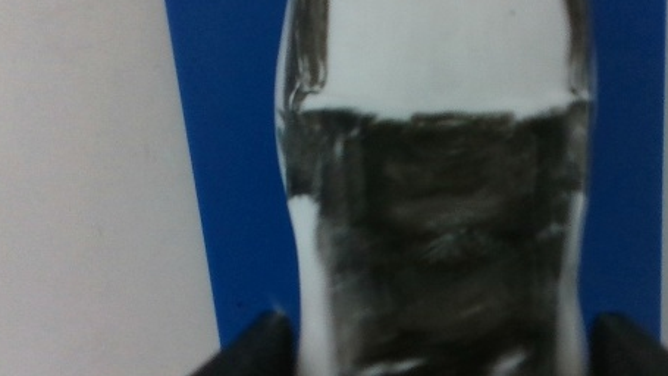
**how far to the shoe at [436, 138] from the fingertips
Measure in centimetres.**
4.9

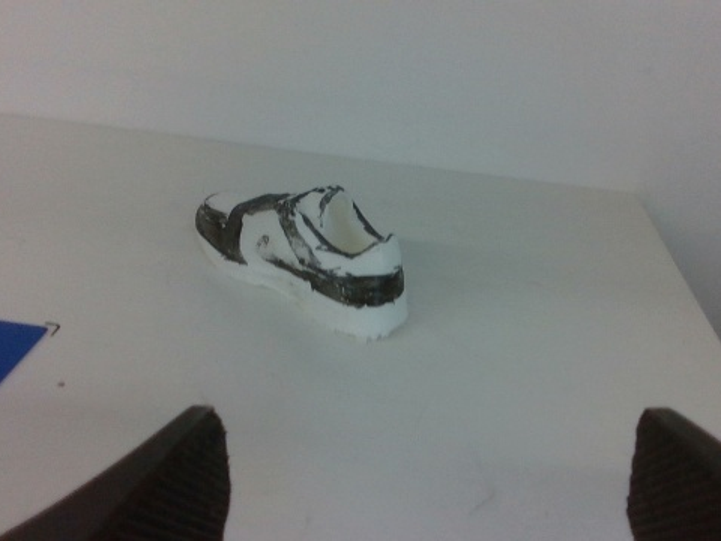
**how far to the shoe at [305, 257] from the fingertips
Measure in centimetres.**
27.5

